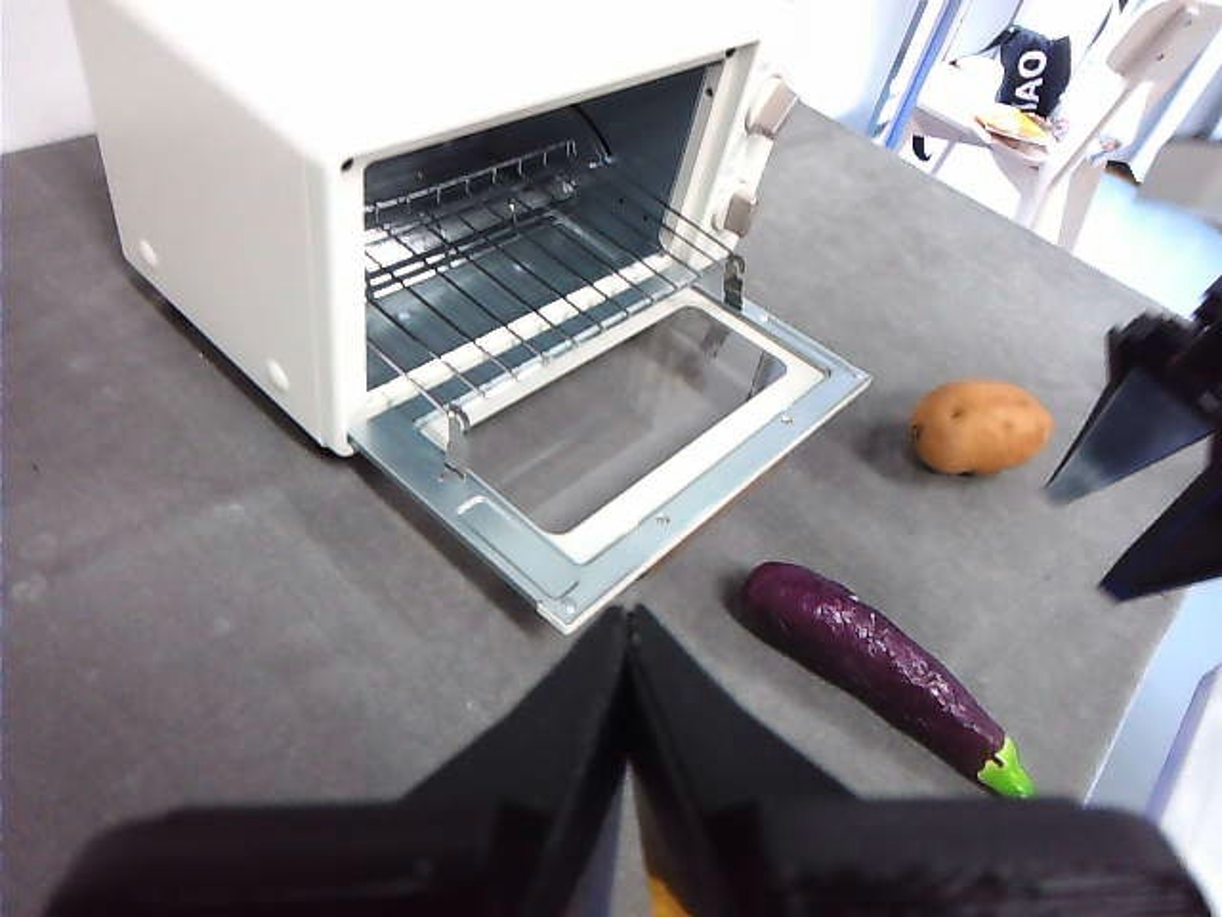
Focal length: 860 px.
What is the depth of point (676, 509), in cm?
45.2
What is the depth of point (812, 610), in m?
0.44
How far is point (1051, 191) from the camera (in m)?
1.84
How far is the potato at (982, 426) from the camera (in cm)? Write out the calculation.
Real size ≈ 8.9 cm
Edge pixels: (911, 426), (1053, 426)
Size in the image = 1053 - 911 = 142 px
Distance = focal length × real size / size in the image = 860 × 8.9 / 142 = 53.9 cm
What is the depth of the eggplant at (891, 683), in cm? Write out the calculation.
Real size ≈ 4.0 cm
Edge pixels: (874, 710), (918, 645)
Size in the image = √((918 - 874)² + (710 - 645)²) = 78 px
Distance = focal length × real size / size in the image = 860 × 4.0 / 78 = 44.1 cm
